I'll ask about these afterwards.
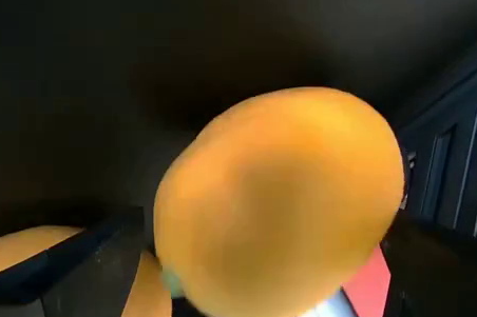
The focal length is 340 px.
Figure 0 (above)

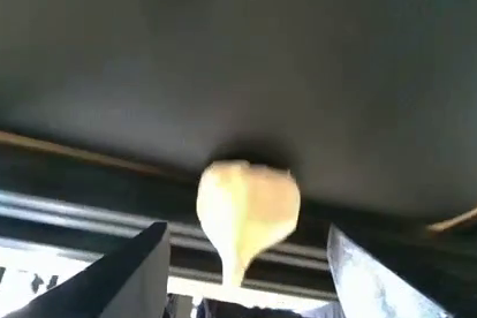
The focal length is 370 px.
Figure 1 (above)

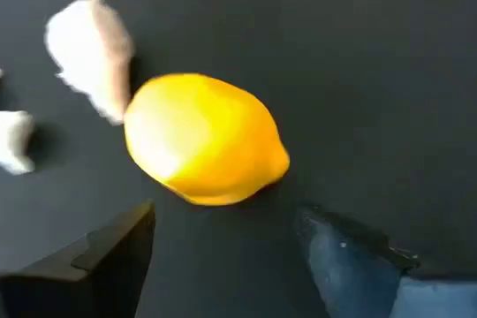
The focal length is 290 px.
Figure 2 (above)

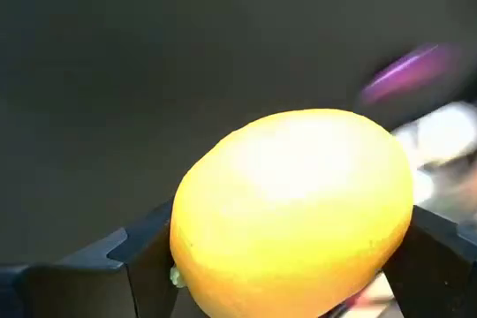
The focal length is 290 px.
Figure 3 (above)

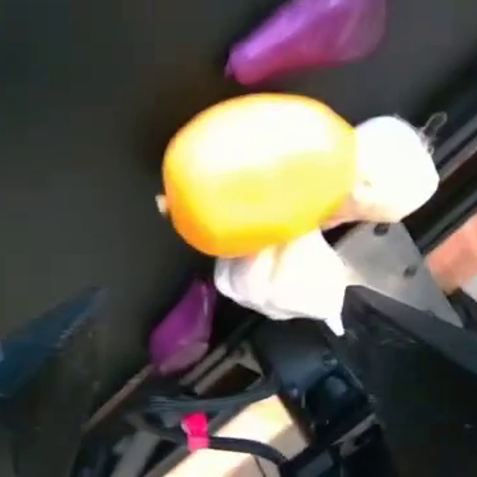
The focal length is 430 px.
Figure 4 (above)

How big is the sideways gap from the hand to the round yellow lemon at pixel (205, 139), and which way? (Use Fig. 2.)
To be in line with the round yellow lemon at pixel (205, 139), the fingertips should slide 0.008 metres left.

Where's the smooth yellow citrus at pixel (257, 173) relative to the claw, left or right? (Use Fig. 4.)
To reach the smooth yellow citrus at pixel (257, 173), the hand has to go right.

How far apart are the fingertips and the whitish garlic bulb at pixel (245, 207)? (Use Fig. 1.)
The straight-line distance between the gripper tips and the whitish garlic bulb at pixel (245, 207) is 0.009 metres.

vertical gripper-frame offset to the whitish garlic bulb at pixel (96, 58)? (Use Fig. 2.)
On the wrist cam picture, the whitish garlic bulb at pixel (96, 58) is away from where the fingers aim, vertically, by 0.056 metres up.

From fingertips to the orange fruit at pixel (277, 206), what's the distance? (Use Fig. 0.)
Straight-line range from the fingertips to the orange fruit at pixel (277, 206): 0.029 metres.

